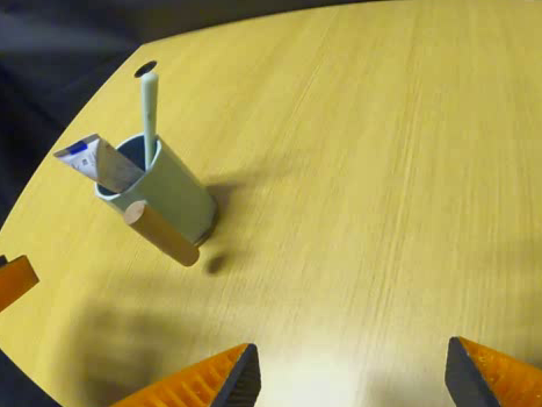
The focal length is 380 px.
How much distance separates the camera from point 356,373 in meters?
0.24

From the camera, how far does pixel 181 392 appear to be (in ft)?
0.36

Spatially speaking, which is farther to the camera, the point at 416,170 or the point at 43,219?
the point at 43,219

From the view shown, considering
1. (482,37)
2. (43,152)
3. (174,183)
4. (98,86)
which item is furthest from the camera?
(43,152)

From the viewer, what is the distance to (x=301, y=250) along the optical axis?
0.33m

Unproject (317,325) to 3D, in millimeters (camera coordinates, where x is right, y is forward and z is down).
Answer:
(33, 279, 109)

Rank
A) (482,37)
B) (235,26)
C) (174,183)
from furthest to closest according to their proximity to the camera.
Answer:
(235,26) > (482,37) > (174,183)

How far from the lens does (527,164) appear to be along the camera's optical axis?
275 millimetres

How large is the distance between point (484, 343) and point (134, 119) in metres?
0.62

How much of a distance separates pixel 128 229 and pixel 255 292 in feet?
0.69

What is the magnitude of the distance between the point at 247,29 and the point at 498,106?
1.726 ft

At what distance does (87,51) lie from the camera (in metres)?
0.85

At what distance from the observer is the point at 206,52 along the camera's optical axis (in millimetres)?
662

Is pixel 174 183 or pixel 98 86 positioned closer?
pixel 174 183

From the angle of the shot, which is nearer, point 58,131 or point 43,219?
point 43,219

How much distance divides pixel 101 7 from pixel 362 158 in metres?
0.81

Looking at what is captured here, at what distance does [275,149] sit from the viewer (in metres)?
0.42

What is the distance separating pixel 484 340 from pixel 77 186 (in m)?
0.59

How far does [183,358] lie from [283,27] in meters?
0.61

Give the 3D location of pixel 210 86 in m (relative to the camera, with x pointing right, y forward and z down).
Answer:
(-0.103, 0.567, -0.208)

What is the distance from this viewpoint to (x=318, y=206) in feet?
1.13

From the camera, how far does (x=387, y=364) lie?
0.24 m

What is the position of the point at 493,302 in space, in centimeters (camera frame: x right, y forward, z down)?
(15.9, 22.8, 8.5)
